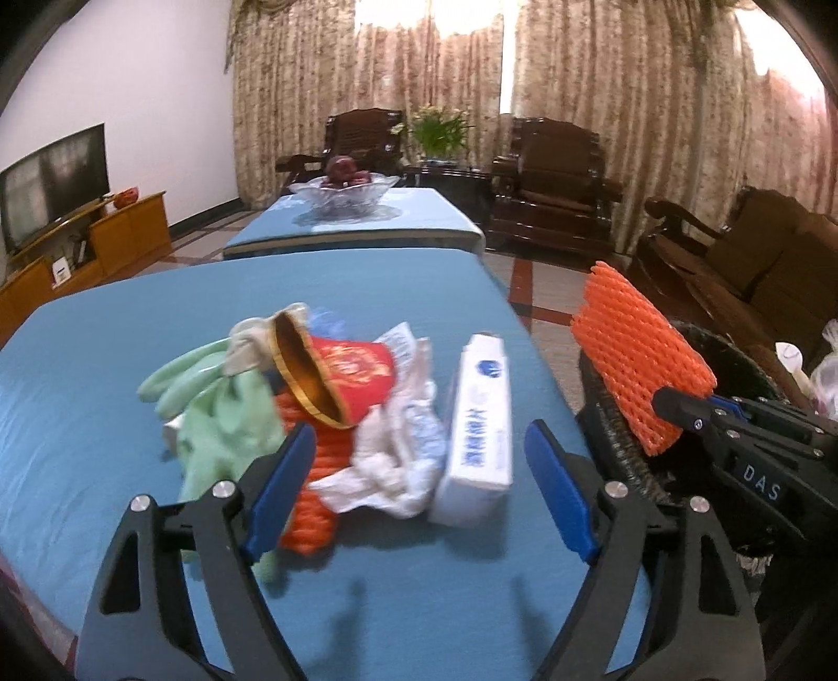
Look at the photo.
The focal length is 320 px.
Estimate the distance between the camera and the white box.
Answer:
17.1 centimetres
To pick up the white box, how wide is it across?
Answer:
3.3 centimetres
